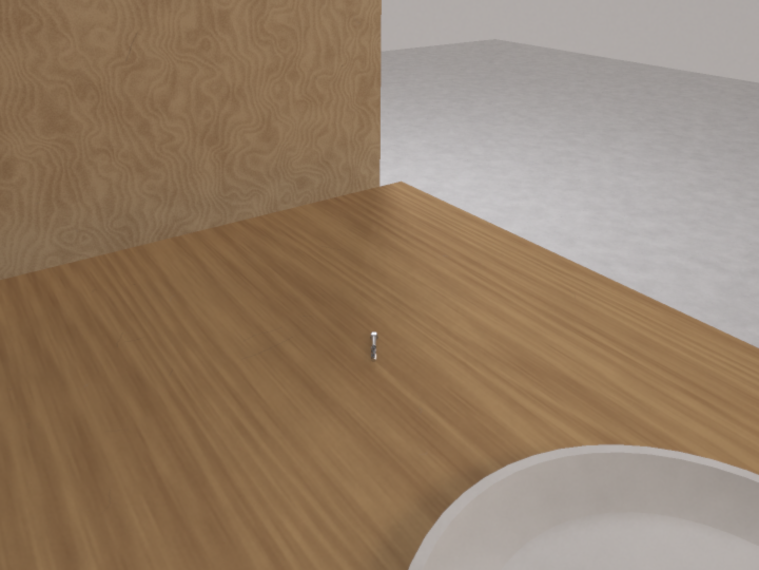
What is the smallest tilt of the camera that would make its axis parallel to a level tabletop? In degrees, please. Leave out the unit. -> 30
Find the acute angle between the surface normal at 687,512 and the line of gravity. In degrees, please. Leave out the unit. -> 21
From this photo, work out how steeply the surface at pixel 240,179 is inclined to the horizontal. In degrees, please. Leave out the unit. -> 90
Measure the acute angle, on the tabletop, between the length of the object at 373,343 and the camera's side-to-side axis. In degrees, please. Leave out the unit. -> 89
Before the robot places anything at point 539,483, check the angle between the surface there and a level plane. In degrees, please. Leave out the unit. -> 30
